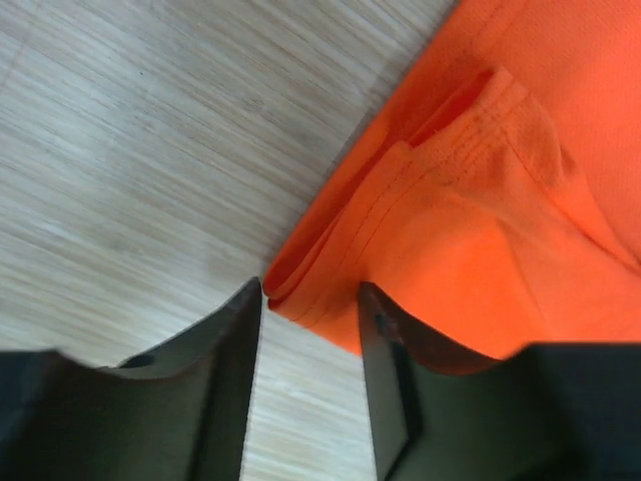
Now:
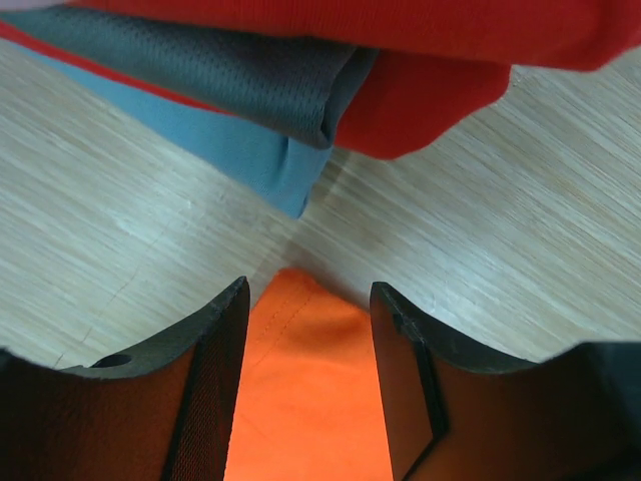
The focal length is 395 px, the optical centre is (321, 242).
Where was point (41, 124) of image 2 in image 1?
out of view
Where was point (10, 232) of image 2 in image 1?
out of view
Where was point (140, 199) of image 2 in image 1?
out of view
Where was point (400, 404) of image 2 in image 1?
on the gripper
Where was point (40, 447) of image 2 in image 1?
on the gripper
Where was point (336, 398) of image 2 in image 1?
out of view
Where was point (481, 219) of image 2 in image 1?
out of view
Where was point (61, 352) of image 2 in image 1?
out of view
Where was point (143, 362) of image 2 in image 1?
on the gripper
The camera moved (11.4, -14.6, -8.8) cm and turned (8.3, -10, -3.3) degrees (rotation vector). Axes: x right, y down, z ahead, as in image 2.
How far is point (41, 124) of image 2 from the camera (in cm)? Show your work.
In image 1: out of view, so can't triangulate
Depth by eye ≈ 16.4 cm
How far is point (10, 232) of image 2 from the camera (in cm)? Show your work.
In image 1: out of view, so can't triangulate
Depth by eye ≈ 18.1 cm
